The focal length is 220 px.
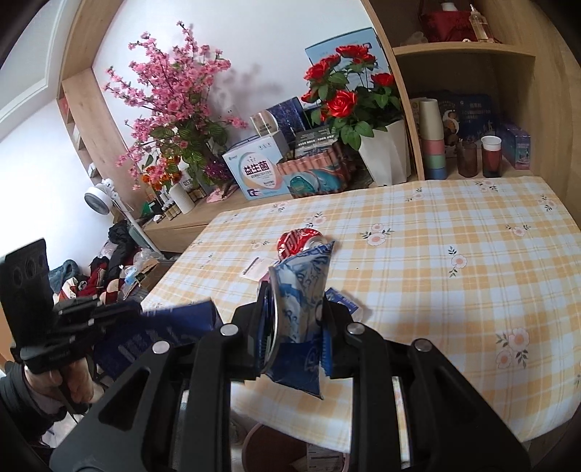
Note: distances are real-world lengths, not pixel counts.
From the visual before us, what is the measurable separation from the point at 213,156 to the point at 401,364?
4.229 feet

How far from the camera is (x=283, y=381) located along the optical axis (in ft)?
0.286

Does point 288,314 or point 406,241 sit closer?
point 288,314

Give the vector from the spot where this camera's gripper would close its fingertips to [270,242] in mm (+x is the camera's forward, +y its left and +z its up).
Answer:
(460, 55, 10)

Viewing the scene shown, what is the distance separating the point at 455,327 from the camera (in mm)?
228

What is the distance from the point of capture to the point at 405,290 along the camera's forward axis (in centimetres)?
31.8

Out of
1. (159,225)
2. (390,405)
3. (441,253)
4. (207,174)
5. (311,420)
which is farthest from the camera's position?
(159,225)

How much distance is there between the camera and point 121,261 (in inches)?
59.33

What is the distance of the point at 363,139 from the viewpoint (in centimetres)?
53.9

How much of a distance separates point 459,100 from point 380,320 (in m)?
0.758

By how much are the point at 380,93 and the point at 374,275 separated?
451 mm

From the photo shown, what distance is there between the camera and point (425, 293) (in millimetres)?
295

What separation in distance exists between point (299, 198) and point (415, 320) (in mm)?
581

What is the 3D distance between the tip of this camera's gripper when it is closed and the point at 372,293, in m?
0.260

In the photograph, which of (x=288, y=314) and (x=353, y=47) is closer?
(x=288, y=314)

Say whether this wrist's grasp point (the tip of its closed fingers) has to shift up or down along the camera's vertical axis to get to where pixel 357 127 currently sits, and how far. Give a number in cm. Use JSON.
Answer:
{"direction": "up", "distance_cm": 28.2}

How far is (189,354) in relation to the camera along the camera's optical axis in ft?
0.235

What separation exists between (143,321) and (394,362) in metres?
0.192

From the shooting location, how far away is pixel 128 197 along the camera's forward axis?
170.8cm

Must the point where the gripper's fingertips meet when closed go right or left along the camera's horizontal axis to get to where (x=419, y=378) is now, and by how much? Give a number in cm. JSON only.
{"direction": "right", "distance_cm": 4.1}

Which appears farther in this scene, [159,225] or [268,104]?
[159,225]

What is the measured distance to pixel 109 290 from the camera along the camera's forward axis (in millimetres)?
1370

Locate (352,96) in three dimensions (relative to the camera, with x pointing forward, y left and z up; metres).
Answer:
(0.431, -0.141, 0.314)

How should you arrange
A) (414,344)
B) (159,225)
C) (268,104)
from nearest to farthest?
(414,344)
(268,104)
(159,225)

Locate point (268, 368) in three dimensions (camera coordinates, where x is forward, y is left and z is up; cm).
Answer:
(8.5, 1.0, -6.0)

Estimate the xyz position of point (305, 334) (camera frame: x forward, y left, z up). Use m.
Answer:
(0.087, -0.006, -0.043)

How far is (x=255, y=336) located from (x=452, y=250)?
0.394 meters
